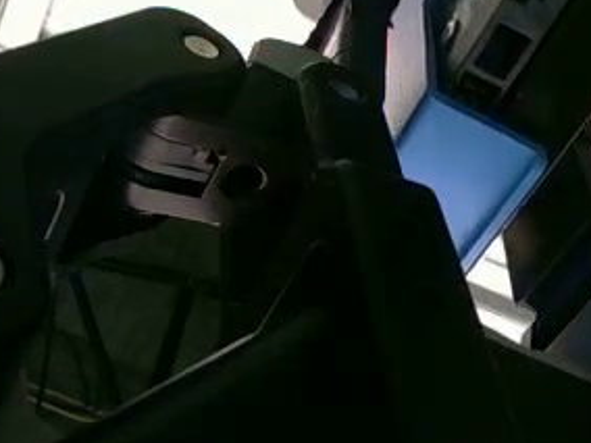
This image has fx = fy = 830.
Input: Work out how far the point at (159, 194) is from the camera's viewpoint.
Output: 108 millimeters.
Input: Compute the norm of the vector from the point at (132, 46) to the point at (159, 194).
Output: 19 millimeters.
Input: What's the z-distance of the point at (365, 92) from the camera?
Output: 116 millimeters.
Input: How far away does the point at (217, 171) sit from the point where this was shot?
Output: 109 millimeters.
